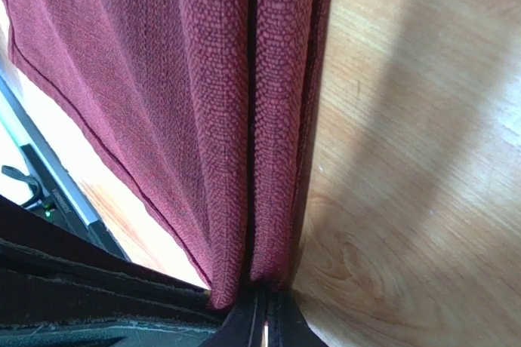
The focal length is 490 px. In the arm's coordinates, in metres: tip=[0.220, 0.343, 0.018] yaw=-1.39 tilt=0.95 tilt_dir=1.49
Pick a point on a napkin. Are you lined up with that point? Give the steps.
Napkin: at (242, 107)
Spot straight below the gripper: (263, 297)
Gap right in the picture ≈ 0.008 m (measured in the arm's xy plane; from this camera angle, the point appears left of the landing spot)
Gap up in the picture ≈ 0.066 m
Picture right, in the arm's axes = (cos(yaw), sin(yaw)) = (cos(-1.39), sin(-1.39)) = (0.180, -0.984)
Picture up, in the arm's axes = (-sin(yaw), cos(yaw)) = (0.984, 0.180)
Move = gap right × picture right + gap up × picture up = 0.008 × (0.180, -0.984) + 0.066 × (0.984, 0.180) = (0.066, 0.004) m
Goal = tip + move = (0.220, 0.343) + (0.066, 0.004) = (0.286, 0.347) m
Distance to move = √(0.066² + 0.004²) = 0.066 m
Lined up (within 0.02 m)? 0.066 ≥ 0.02, so no
